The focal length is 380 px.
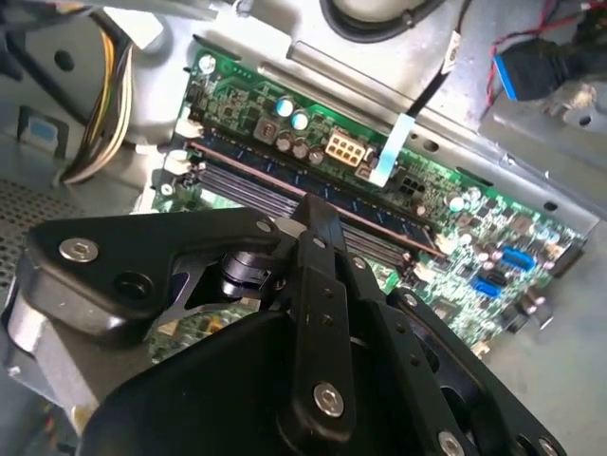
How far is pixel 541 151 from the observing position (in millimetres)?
151

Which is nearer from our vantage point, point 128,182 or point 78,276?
point 78,276

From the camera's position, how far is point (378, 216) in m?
0.196

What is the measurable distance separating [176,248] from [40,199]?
14.3 cm

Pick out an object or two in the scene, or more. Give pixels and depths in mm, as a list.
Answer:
- ram (378, 220): 191 mm

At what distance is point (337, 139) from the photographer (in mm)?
191

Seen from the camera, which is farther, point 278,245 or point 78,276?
point 278,245

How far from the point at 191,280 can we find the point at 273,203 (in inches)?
4.54

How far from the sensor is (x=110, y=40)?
0.586 ft

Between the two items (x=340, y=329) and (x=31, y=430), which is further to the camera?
(x=31, y=430)

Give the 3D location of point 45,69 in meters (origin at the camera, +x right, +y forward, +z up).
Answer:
(-0.136, 0.197, 0.083)

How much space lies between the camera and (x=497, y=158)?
0.698 ft

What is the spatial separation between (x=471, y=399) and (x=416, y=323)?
0.024 meters

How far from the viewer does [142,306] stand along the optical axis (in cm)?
6.6

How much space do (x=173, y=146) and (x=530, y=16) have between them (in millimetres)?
188

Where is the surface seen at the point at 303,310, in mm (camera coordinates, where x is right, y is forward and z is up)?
(0, 82, -18)

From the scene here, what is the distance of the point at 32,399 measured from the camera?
7.45 inches

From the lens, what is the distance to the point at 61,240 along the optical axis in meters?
0.069
